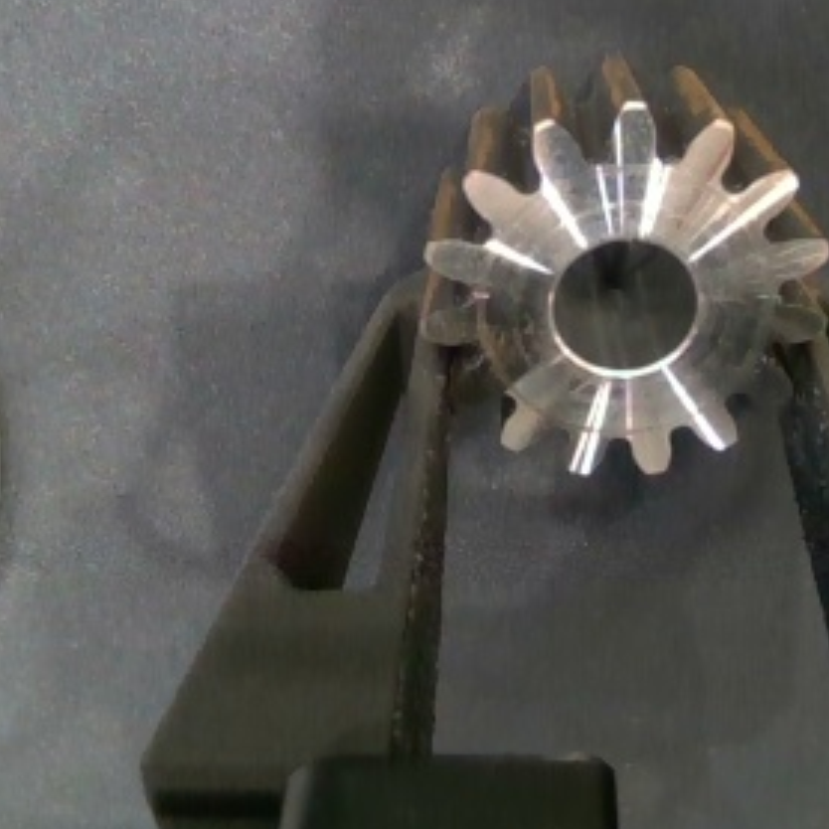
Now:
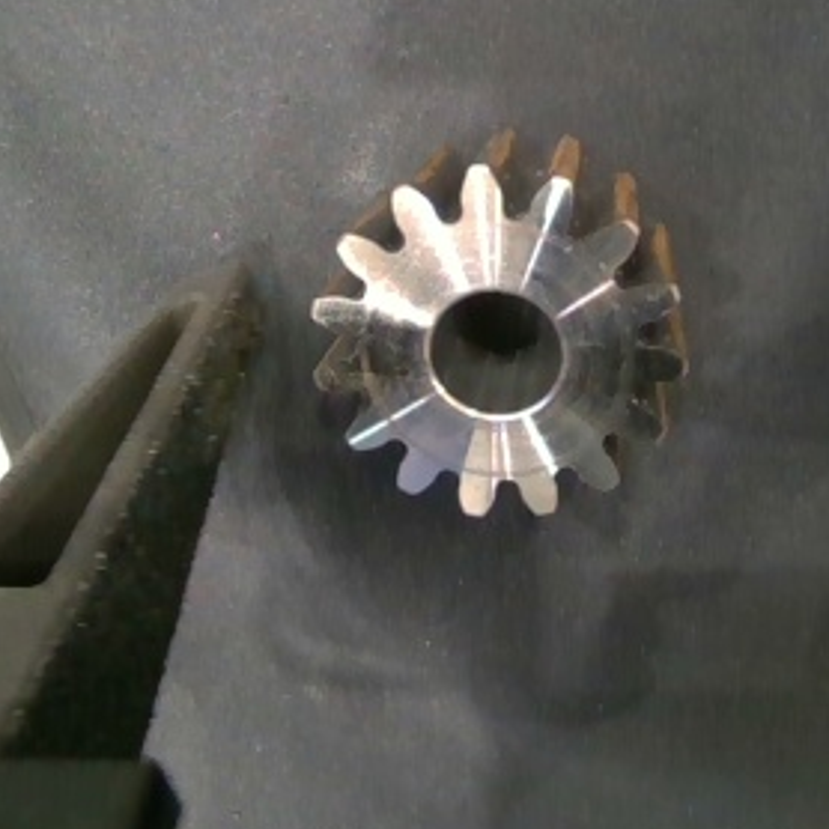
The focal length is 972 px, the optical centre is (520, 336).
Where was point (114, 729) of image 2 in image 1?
on the gripper
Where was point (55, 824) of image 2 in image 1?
on the gripper
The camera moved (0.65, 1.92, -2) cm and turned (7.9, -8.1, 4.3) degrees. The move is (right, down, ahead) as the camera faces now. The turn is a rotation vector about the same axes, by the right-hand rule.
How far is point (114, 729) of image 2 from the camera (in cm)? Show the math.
In image 1: it moves with the camera, so can't triangulate
Depth ≈ 8.3 cm
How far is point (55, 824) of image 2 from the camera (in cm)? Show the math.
In image 1: it moves with the camera, so can't triangulate
Depth ≈ 6.0 cm
